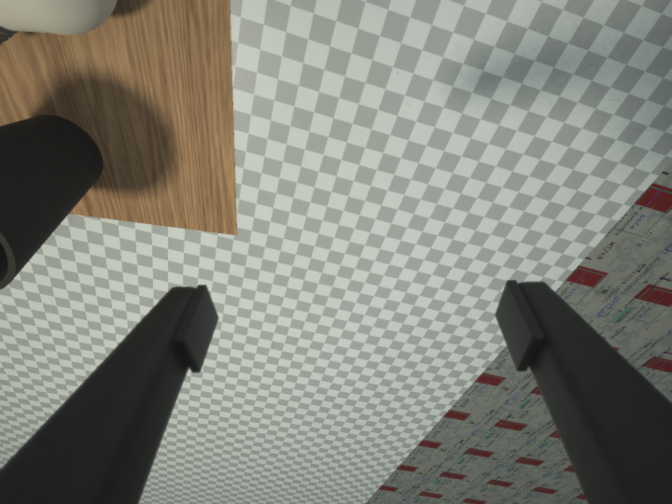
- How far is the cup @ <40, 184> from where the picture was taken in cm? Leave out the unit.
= 17.8
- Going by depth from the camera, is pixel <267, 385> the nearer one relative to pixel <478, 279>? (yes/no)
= no
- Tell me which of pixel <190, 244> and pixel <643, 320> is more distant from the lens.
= pixel <643, 320>
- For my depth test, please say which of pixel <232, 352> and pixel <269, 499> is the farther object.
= pixel <269, 499>
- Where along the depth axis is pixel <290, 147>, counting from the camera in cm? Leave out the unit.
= 22.3
